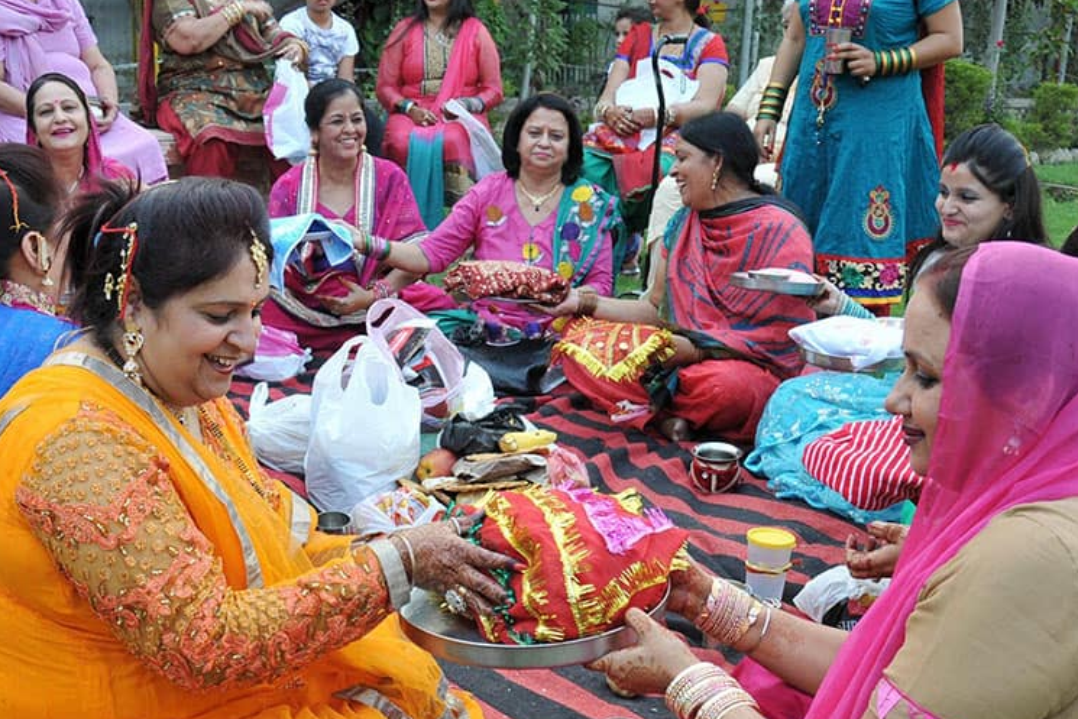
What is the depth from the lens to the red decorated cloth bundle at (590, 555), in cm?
208.6
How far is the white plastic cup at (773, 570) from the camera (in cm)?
330.1
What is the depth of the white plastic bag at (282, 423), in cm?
434.8
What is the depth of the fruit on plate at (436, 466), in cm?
416.0
